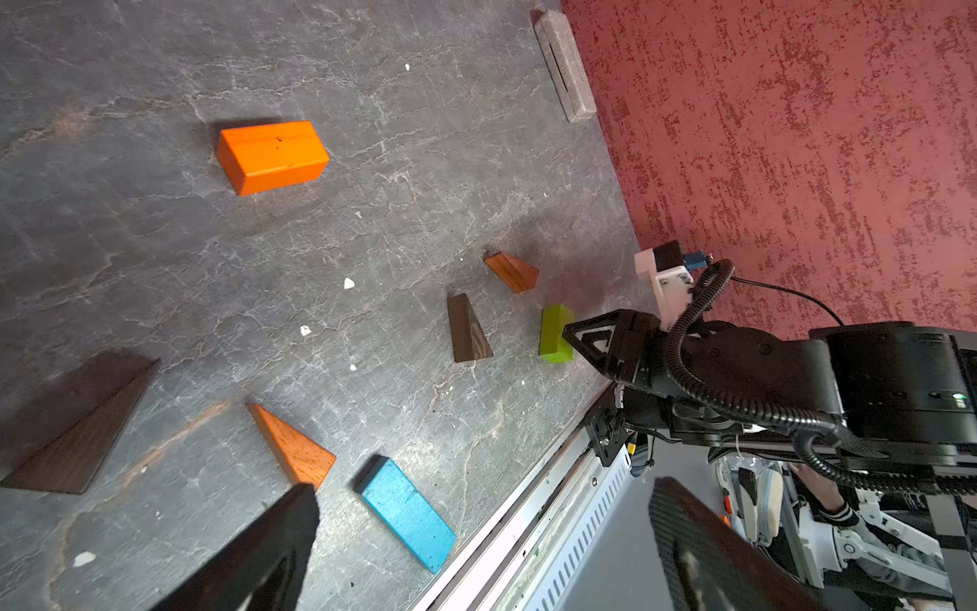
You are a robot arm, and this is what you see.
gripper lateral delta to the green block at pixel (557, 314) (millimeters; count right as positive): +90
the short orange block at pixel (273, 156) vertical offset from gripper line, end-effector frame (millimeters; count down as positive): -67
lateral move to align with the short orange block at pixel (273, 156) (millimeters; use signs: + is right): -142
the green block at pixel (557, 314) forward offset from the fingertips along the gripper's pointing direction (millimeters): 308
